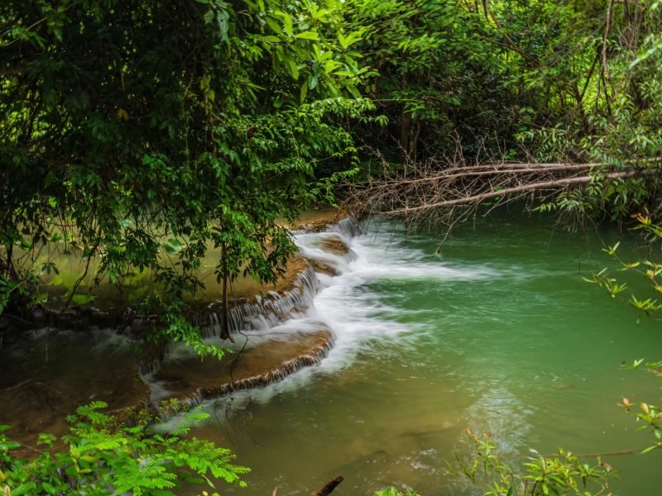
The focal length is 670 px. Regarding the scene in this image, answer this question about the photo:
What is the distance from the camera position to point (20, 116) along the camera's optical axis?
6039 millimetres

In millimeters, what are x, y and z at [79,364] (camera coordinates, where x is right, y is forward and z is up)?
(-2723, 7267, -1260)

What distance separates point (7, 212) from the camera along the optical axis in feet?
19.4

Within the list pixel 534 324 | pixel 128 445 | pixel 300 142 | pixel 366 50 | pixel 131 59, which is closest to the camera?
pixel 128 445

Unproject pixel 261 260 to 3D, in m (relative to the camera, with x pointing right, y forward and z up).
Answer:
(-0.68, 6.56, -0.12)

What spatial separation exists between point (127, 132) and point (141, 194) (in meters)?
0.54

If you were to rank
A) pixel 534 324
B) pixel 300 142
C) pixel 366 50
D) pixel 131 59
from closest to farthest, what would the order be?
pixel 131 59 → pixel 300 142 → pixel 534 324 → pixel 366 50

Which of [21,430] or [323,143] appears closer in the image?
[21,430]

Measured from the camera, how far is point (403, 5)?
14252 mm

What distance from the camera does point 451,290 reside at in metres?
11.1

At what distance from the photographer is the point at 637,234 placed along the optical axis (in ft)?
49.4

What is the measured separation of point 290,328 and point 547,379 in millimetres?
3242

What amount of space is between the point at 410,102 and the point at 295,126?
8.91m

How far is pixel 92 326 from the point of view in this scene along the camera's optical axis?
8.19 meters

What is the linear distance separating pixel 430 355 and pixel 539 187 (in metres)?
3.01

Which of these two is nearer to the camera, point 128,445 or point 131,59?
point 128,445

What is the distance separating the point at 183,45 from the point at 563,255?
380 inches

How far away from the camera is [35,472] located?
11.6 feet

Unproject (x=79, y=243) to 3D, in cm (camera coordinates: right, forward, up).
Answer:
(-260, 691, 5)

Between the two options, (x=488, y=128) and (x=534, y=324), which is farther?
(x=488, y=128)

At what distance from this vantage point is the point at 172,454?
3.92 m

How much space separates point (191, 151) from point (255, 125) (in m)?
0.63

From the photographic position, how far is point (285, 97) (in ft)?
22.1
